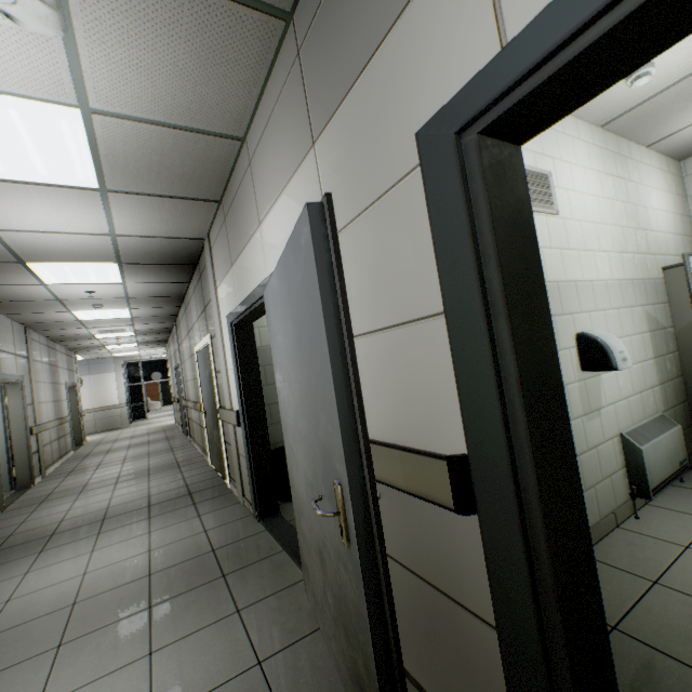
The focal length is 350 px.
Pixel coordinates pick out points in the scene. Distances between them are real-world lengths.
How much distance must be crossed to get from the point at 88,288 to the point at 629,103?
7147 mm

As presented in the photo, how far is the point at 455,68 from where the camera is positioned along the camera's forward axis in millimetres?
988

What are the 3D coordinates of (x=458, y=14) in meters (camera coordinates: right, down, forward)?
(0.31, -0.92, 0.96)

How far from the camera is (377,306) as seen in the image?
4.69 ft

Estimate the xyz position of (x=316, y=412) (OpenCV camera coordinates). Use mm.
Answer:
(-121, 271, 1409)

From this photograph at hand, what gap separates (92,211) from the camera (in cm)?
333

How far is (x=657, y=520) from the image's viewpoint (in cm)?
255

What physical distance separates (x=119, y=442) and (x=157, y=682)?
37.7 feet

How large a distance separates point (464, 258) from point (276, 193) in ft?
5.44

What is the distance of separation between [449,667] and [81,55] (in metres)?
3.29

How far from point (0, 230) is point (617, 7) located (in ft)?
15.9

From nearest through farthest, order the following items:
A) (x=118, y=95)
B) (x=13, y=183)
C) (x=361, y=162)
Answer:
(x=361, y=162) < (x=118, y=95) < (x=13, y=183)

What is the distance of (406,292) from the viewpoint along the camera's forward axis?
1.27 meters

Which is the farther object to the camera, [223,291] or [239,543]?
[223,291]

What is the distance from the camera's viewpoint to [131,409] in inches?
741

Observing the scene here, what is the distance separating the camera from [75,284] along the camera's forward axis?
5.32 meters

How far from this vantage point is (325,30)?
154 centimetres

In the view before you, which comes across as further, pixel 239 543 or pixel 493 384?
pixel 239 543

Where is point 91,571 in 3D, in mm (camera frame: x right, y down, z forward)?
(-2258, 1999, 3068)

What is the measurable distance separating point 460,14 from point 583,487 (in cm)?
276

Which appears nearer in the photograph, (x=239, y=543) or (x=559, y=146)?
(x=559, y=146)

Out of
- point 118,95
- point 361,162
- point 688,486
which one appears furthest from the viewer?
point 688,486

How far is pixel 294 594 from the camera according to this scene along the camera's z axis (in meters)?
2.34
